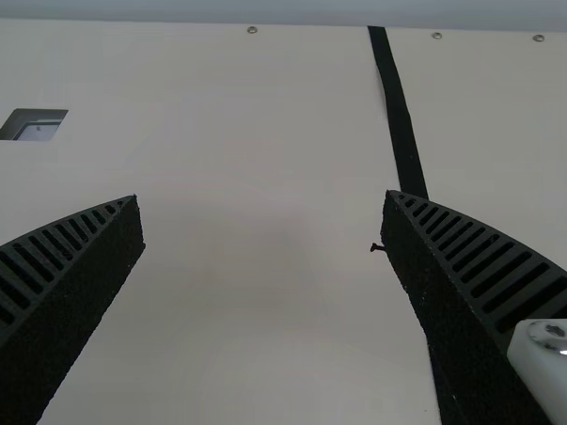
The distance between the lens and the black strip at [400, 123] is 0.40 m.
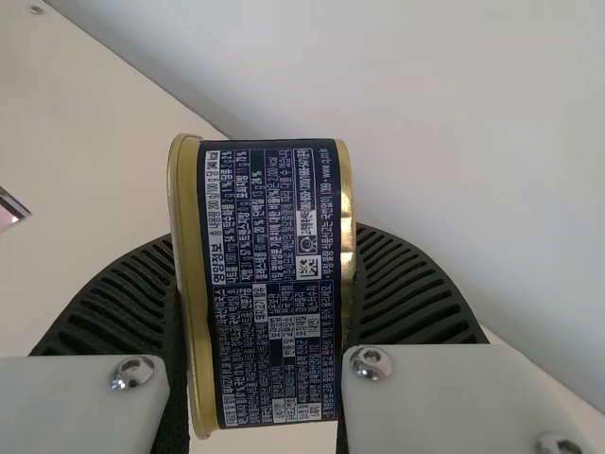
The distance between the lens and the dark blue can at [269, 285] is 0.09 m.
